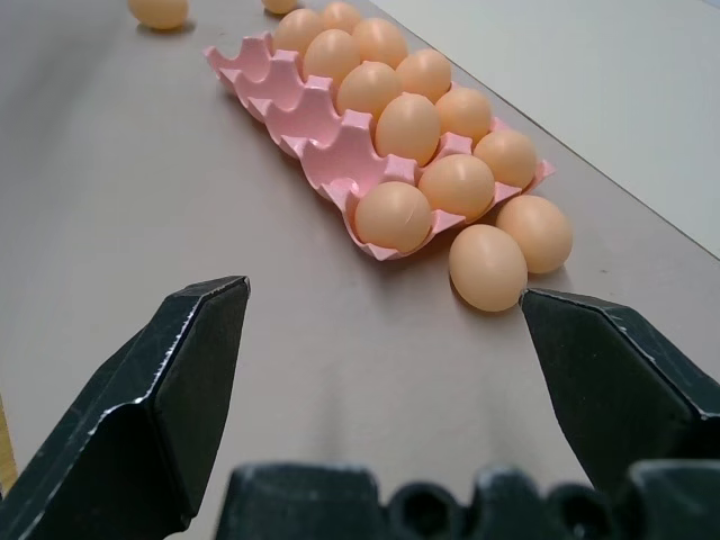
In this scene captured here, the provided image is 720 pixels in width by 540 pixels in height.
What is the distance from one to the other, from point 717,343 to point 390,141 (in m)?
0.20

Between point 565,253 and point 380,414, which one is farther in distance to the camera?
point 565,253

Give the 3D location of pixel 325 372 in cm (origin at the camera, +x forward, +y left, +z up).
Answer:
(20.4, 1.3, -4.7)

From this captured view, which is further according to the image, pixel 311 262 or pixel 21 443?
pixel 311 262

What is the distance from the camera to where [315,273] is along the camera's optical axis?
0.794 ft

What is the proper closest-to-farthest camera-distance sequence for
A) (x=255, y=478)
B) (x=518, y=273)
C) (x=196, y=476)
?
(x=255, y=478) < (x=196, y=476) < (x=518, y=273)

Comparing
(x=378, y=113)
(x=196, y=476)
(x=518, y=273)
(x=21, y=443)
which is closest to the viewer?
(x=196, y=476)

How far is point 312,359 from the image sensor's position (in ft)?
0.68

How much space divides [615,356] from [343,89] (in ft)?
0.85

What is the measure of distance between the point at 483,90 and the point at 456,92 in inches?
4.12

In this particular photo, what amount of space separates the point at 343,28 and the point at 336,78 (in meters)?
0.07

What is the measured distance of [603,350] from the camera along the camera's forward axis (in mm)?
73

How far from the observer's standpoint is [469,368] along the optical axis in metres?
0.21

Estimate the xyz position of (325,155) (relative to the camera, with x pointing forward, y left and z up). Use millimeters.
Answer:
(261, 16, 67)

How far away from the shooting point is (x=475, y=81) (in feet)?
1.26

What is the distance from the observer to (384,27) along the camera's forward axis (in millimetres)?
333

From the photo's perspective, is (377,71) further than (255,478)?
Yes

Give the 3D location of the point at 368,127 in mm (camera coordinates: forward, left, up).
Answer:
(272, -9, 87)

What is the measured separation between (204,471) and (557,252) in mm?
220

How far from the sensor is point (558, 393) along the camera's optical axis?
88mm

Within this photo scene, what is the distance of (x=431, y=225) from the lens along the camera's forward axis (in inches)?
9.13

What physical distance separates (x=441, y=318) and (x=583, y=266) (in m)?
0.10

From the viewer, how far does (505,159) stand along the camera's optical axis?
10.18 inches
